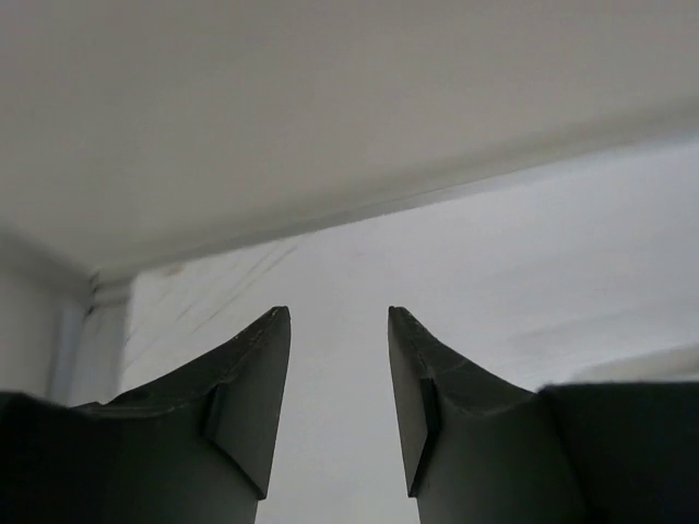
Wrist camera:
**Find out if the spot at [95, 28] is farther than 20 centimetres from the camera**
yep

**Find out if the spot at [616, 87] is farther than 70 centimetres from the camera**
nope

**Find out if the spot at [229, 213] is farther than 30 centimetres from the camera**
yep

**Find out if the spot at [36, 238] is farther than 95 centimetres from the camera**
nope

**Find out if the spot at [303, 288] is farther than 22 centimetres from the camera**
yep

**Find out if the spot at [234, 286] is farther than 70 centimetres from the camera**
nope

